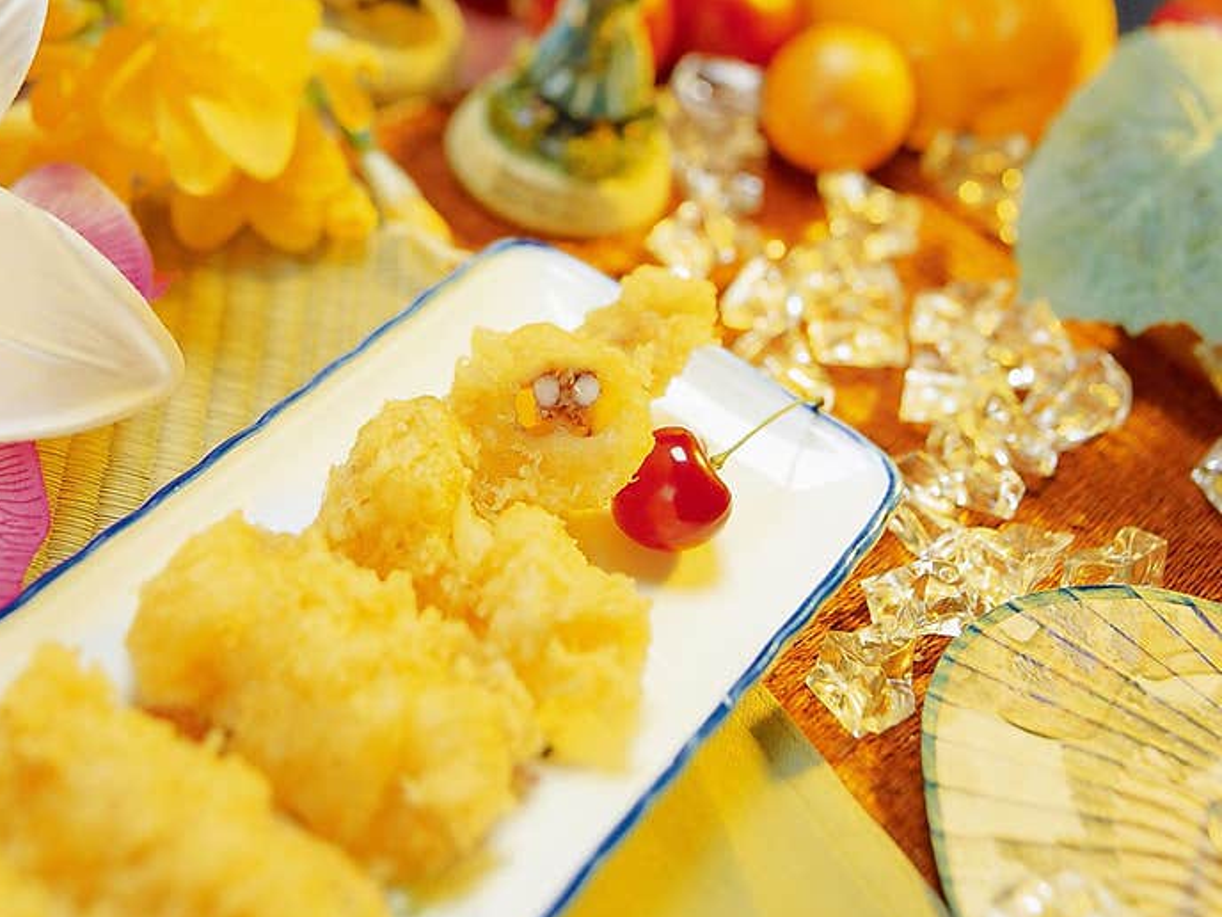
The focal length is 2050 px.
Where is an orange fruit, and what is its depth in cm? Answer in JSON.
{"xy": [839, 98], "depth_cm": 48.2}
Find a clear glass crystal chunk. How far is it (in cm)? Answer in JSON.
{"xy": [865, 679], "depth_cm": 37.4}
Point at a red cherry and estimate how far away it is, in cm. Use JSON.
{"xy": [682, 487], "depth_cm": 35.9}
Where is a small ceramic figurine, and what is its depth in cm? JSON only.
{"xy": [571, 123], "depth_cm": 46.1}
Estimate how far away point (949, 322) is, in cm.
45.1
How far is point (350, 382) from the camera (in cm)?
38.1
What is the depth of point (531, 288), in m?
0.408
